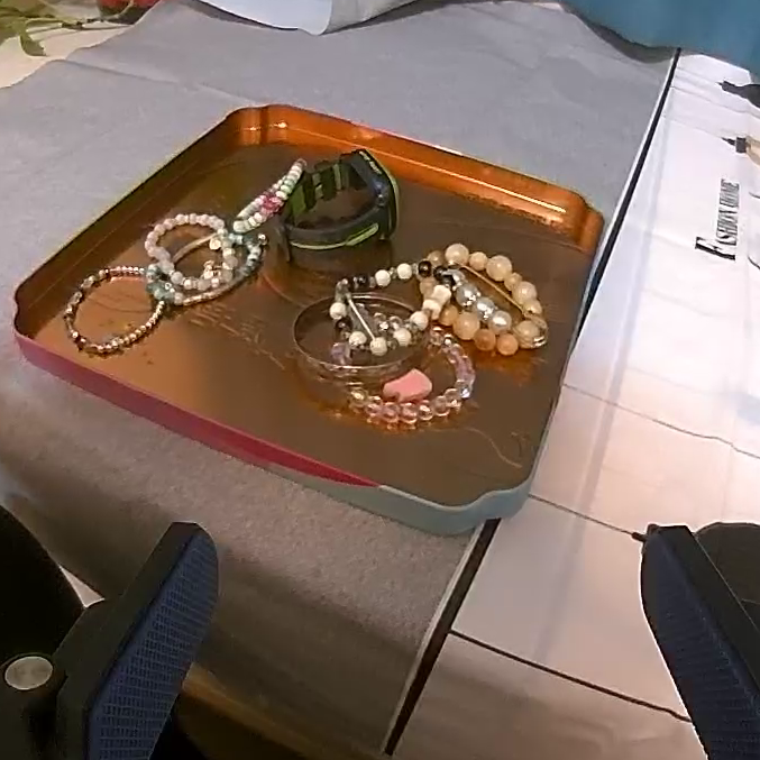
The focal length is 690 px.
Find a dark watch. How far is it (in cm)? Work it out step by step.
Pixel: (308, 225)
Opposite edges: (282, 214), (397, 188)
Apparent span = sqrt((397 - 282)^2 + (214 - 188)^2) = 118 px
Real span ≈ 6.3 cm
Depth = focal length * real span / apparent span = 690 * 6.3 / 118 = 36.8 cm
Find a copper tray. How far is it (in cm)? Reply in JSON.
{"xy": [213, 376], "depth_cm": 29.2}
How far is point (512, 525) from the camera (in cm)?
25.6
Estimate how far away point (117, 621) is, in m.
0.080
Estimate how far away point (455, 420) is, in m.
0.290
